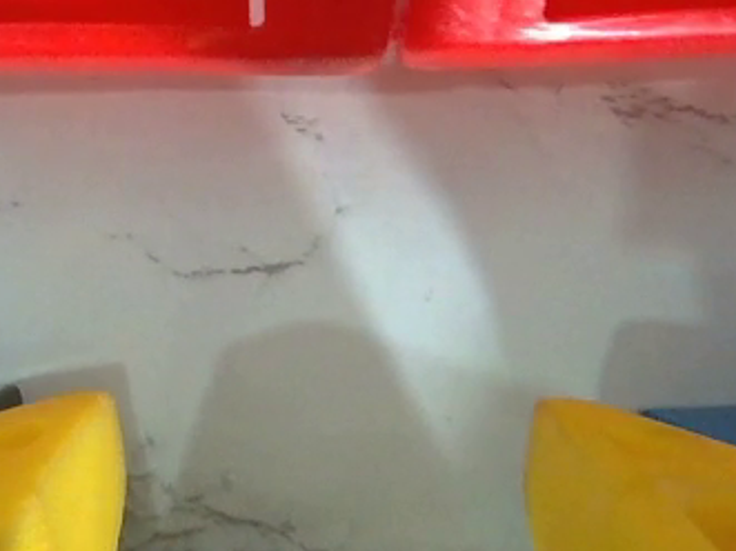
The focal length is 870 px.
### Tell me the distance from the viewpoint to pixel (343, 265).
0.132 m

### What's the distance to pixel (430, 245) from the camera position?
0.133 m

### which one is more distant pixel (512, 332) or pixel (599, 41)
pixel (512, 332)

